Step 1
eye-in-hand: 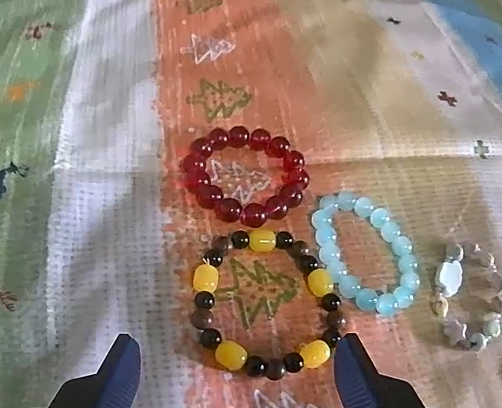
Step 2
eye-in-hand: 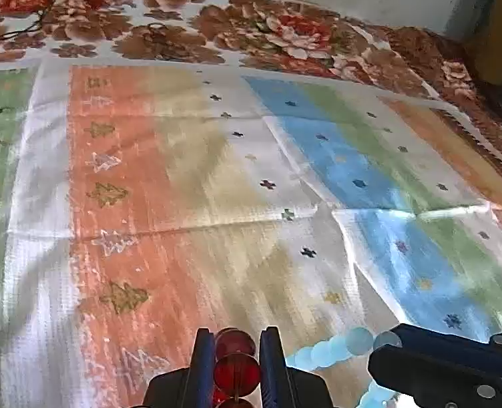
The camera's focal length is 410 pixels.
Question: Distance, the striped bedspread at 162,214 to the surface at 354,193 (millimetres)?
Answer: 259

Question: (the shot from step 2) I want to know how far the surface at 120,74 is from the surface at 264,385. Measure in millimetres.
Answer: 653

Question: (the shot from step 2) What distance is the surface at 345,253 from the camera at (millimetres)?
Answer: 436

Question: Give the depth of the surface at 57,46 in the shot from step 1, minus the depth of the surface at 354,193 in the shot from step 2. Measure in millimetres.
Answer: -250

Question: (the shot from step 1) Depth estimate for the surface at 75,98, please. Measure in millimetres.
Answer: 257

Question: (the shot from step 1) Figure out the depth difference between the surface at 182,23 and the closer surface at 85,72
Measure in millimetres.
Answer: 46

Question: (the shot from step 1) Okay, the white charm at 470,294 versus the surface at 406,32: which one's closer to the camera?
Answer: white charm at 470,294

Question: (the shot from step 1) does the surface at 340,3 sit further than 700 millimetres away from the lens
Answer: nope

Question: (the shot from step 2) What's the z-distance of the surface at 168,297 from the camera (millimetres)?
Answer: 340

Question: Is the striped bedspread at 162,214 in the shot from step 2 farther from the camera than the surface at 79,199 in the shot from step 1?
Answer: yep

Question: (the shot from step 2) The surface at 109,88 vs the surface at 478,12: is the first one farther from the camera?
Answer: nope

